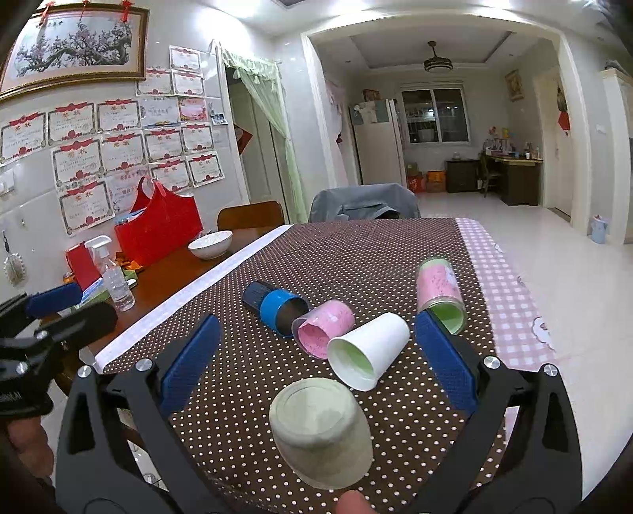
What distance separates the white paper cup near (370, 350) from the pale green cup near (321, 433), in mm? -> about 126 mm
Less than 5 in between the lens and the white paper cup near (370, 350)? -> no
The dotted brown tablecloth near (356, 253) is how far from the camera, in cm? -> about 61 cm
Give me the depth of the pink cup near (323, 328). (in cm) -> about 29 cm
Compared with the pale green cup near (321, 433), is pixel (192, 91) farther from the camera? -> yes
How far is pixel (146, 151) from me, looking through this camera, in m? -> about 0.99 m
